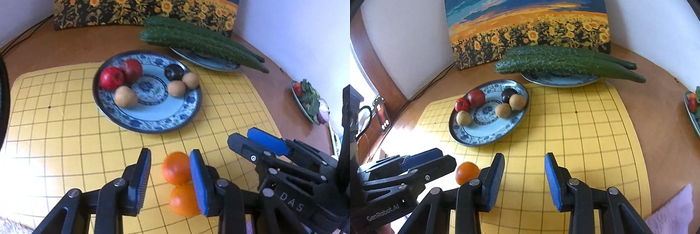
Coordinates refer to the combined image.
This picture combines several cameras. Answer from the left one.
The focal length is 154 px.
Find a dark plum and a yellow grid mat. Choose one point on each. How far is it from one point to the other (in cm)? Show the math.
Dark plum: pixel (173, 71), depth ~ 20.9 cm
Yellow grid mat: pixel (62, 117), depth ~ 15.5 cm
Gap across the image ~ 15.0 cm
Depth gap = 20.9 - 15.5 = 5.4 cm
Total distance = sqrt(gap across the image**2 + depth gap**2) = sqrt(15.0**2 + 5.4**2) = 15.9 cm
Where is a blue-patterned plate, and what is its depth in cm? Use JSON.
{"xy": [150, 117], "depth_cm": 18.4}
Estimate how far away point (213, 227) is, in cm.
13.0
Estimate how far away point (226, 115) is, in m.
0.23
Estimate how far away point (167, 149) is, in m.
0.17
